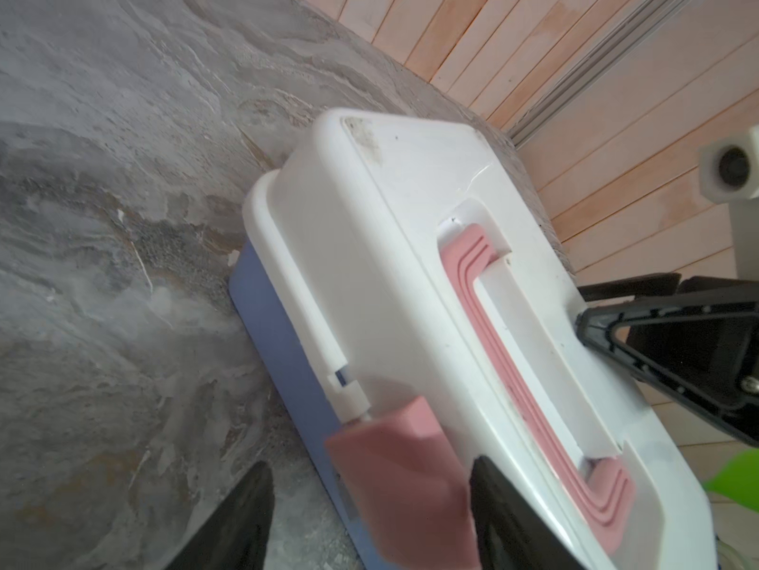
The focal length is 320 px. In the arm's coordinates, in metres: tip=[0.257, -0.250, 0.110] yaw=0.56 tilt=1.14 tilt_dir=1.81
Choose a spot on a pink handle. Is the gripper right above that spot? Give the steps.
Pink handle: pixel (603, 495)
Spot straight below the gripper: (256, 495)
Error right in the picture ~ 0.102 m
Error up in the picture ~ -0.004 m
Picture right, in the arm's axes = (cos(yaw), sin(yaw)) = (cos(0.56), sin(0.56)) = (0.847, 0.531)
Picture up, in the arm's axes = (-sin(yaw), cos(yaw)) = (-0.531, 0.847)
Move = error right * picture right + error up * picture up = 0.102 * (0.847, 0.531) + (-0.004) * (-0.531, 0.847) = (0.089, 0.051) m
Goal = tip + move = (0.257, -0.250) + (0.089, 0.051) = (0.346, -0.199) m
Length of the move = sqrt(0.089**2 + 0.051**2) = 0.103 m
Lined up (within 0.02 m)? 0.103 >= 0.02, so no
